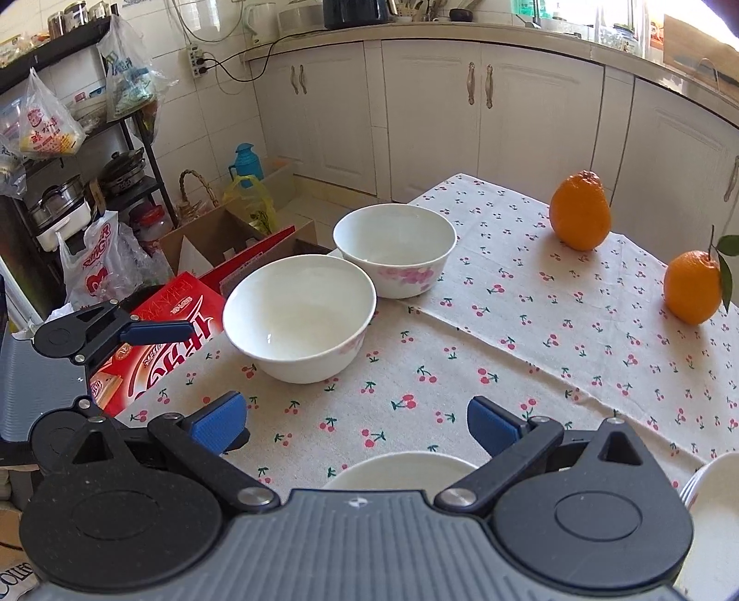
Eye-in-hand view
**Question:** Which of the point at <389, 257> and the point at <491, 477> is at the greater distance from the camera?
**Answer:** The point at <389, 257>.

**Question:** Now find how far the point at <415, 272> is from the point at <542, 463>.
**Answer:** About 206 mm.

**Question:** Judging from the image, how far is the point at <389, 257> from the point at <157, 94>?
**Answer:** About 1100 mm.

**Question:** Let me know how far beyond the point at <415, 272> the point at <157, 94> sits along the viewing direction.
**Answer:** About 566 mm.

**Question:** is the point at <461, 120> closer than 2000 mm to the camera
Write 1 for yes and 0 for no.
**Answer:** 1

